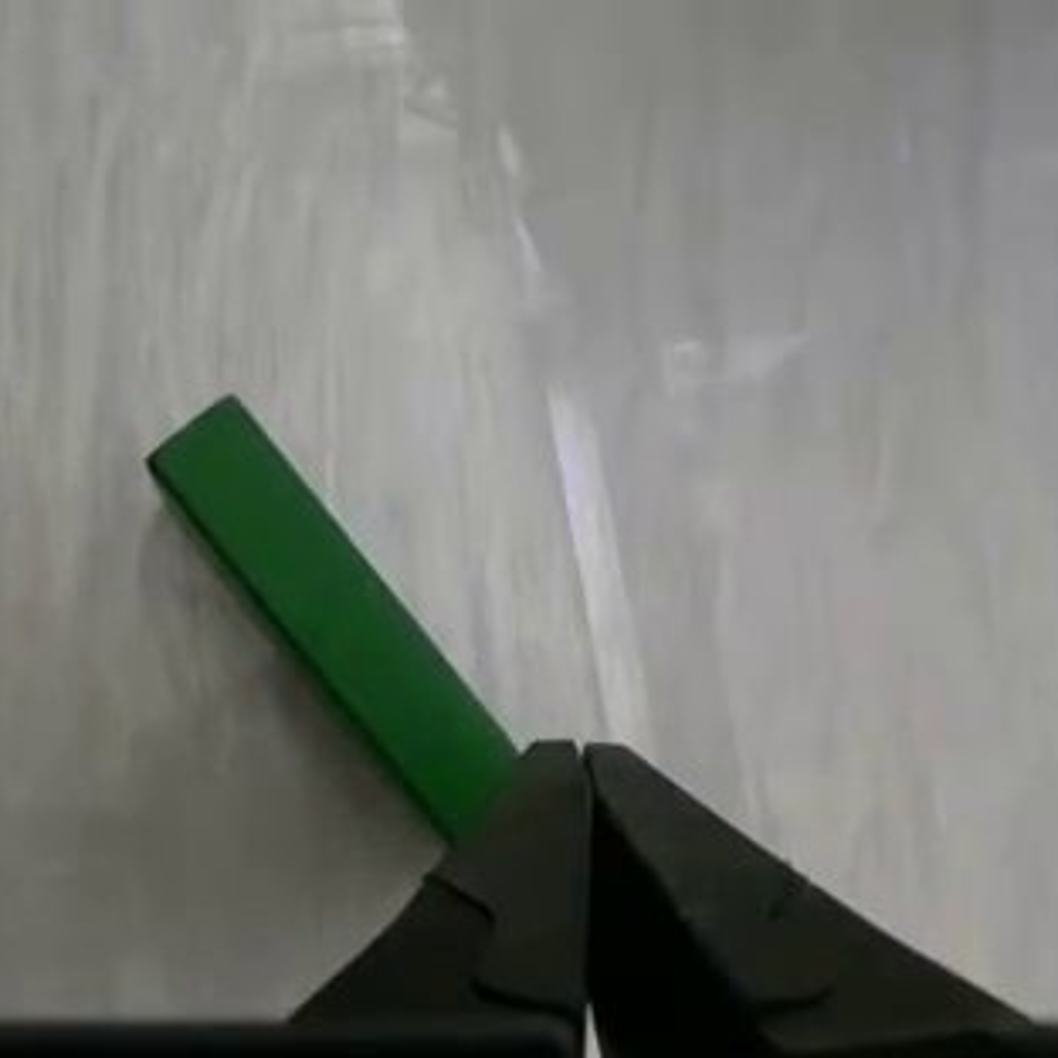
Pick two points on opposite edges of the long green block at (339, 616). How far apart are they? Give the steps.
True size ≈ 1.5 cm
Opposite edges: (297, 651), (384, 581)
Apparent size = √((384 − 297)² + (651 − 581)²) = 112 px
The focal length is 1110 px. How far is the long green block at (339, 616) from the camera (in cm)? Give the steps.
Depth = focal length × true size / apparent size = 1110 × 1.5 / 112 = 14.9 cm
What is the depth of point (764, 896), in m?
0.07
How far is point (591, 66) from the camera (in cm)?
18.3
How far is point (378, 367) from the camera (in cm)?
17.1
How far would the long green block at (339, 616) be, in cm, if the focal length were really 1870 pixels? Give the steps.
Depth = focal length × true size / apparent size = 1870 × 1.5 / 112 = 25.0 cm
